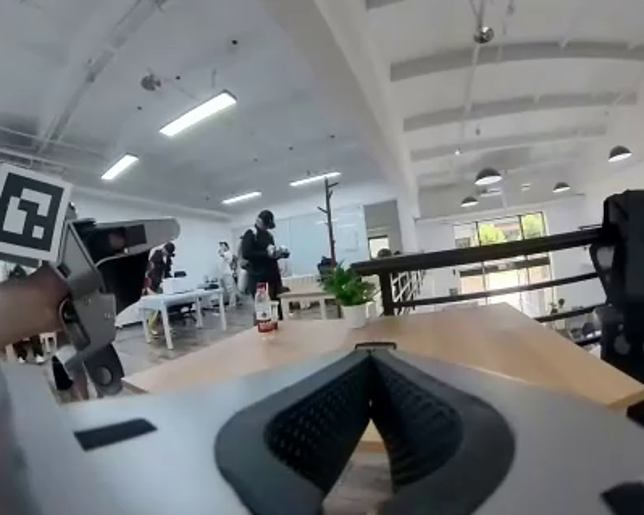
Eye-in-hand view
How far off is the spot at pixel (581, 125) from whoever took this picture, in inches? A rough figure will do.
134
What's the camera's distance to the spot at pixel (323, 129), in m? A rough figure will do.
4.79
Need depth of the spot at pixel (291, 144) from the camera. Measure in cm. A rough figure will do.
535
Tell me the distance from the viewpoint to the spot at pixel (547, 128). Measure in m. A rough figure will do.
3.89
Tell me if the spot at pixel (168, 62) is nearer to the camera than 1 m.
No.
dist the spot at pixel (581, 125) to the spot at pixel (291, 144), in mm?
7394
